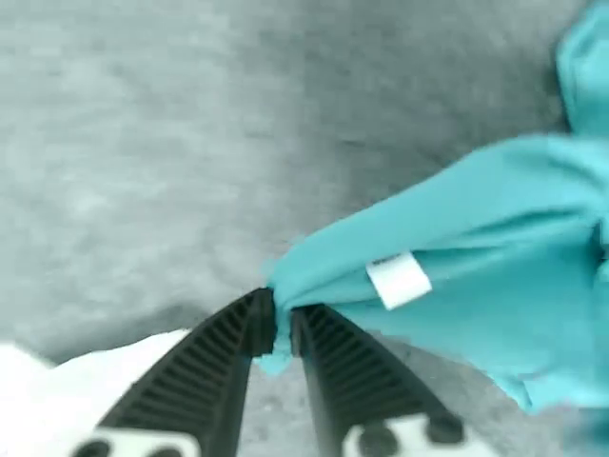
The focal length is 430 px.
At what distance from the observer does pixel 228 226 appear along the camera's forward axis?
0.204 metres

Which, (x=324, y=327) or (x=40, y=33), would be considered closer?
(x=324, y=327)

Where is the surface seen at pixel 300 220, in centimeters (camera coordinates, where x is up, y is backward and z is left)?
(0.4, -20.4, 0.1)

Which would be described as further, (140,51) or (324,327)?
(140,51)

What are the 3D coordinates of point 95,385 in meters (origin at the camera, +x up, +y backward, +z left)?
(-0.081, -0.225, 0.108)

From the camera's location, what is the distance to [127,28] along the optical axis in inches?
7.00

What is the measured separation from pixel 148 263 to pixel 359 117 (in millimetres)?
121

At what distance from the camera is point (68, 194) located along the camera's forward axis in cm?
20.0

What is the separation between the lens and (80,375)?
0.224 meters

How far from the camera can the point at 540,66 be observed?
18.3cm

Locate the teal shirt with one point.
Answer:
(457, 285)

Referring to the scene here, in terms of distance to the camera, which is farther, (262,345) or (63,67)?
(63,67)

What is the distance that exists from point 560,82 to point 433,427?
17.0 cm

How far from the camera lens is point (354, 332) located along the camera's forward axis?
0.358 ft

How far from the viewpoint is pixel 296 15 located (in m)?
0.177

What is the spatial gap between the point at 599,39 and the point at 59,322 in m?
0.280

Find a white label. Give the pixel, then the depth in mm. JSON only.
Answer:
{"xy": [398, 282], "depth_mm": 122}

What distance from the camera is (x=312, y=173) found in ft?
0.646

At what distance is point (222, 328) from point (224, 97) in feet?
0.373
